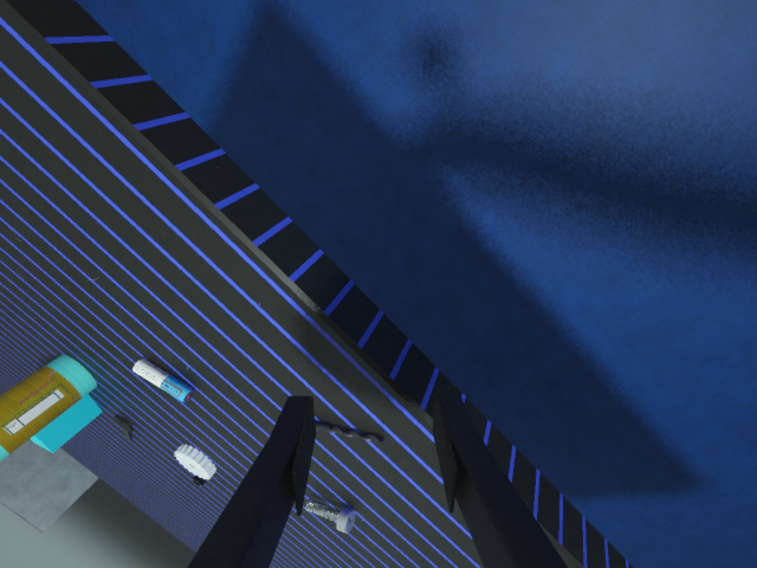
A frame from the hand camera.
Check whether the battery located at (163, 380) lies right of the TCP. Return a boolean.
false

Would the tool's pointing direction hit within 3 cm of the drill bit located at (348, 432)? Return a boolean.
false

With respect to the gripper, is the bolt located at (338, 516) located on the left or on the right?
left

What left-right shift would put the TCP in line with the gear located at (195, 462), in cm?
16.0 cm left

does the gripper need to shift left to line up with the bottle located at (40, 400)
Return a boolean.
true

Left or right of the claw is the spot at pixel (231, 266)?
left

